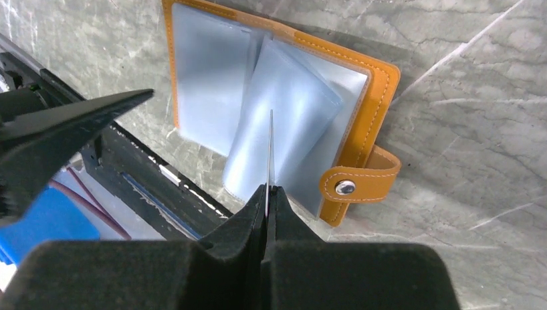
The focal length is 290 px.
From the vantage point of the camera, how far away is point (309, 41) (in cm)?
14.3

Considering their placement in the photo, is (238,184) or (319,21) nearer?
(319,21)

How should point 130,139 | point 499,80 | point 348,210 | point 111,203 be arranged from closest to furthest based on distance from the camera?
point 499,80 → point 348,210 → point 130,139 → point 111,203

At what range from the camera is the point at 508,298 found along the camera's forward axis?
0.154 meters

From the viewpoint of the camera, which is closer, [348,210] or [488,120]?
[488,120]

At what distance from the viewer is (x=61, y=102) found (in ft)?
1.163

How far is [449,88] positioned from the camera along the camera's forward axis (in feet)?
0.416

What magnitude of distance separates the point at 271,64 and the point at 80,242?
0.135m

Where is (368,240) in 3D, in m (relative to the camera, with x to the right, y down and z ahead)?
(0.063, 0.057, 0.191)

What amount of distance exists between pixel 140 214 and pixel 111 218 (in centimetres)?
11.5

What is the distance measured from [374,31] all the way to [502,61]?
0.054 m

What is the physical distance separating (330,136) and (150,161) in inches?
8.94

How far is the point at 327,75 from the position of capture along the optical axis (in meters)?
0.142

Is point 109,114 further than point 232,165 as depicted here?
No

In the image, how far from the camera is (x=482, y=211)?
5.57 inches

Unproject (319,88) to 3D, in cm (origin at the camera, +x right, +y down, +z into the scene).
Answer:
(2.3, -3.3, 14.3)

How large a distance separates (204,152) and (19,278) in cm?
22.2

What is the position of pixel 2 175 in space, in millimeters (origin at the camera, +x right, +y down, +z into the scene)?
(-88, 6, 96)

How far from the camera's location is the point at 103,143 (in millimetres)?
356

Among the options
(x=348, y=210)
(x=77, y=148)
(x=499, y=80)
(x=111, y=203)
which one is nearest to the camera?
(x=499, y=80)

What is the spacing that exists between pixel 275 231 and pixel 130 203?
352 millimetres

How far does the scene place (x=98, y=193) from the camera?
44.1 centimetres

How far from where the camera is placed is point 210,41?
0.172 m
